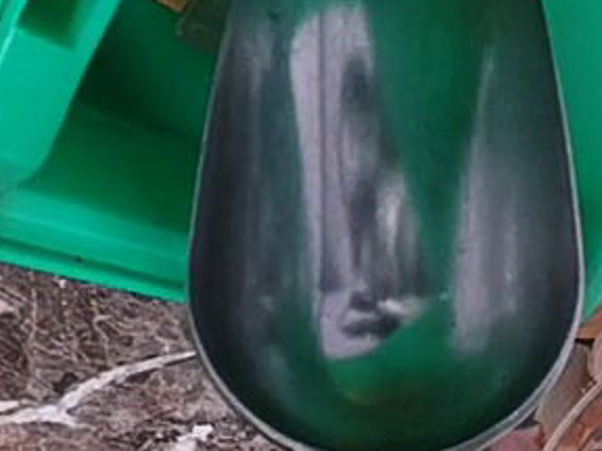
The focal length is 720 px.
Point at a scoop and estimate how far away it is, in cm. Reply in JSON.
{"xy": [383, 274], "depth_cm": 9.4}
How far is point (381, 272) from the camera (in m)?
0.094
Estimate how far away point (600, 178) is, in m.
0.141
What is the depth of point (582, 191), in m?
0.144
